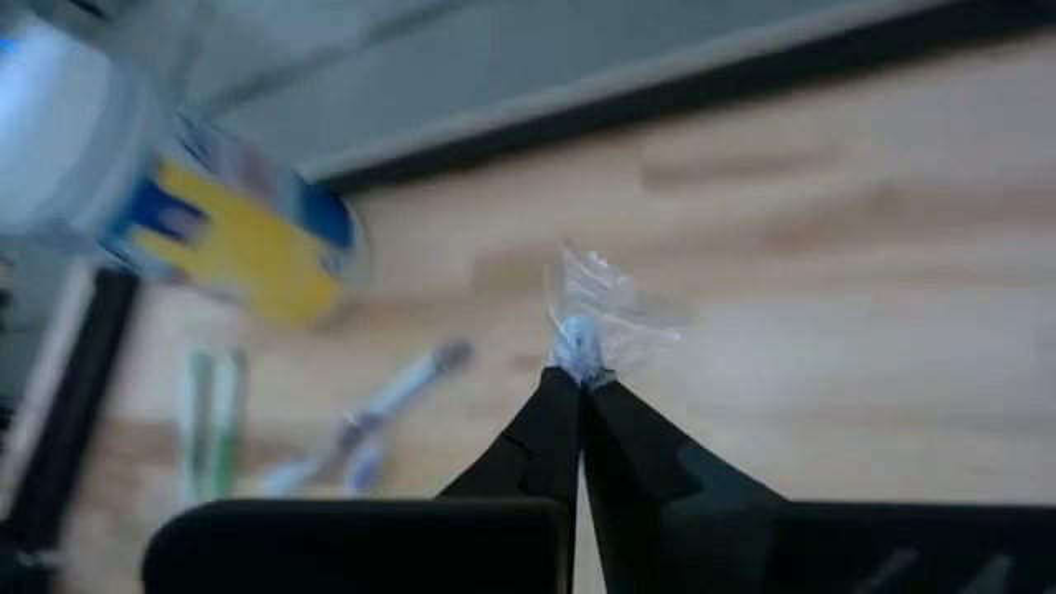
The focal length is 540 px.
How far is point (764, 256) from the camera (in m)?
0.271
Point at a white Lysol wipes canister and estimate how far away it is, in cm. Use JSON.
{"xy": [137, 188], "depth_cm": 27.6}
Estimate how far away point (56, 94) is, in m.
0.247
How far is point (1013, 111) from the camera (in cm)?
24.0
